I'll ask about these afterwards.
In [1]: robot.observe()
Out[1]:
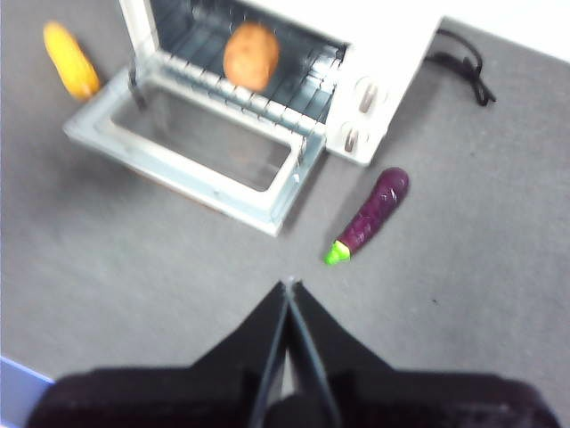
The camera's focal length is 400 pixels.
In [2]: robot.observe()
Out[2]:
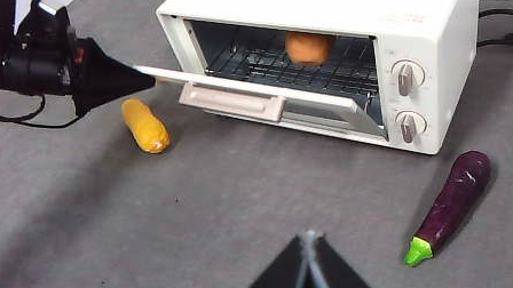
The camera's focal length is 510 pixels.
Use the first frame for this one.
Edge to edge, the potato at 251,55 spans 0.065 meters.
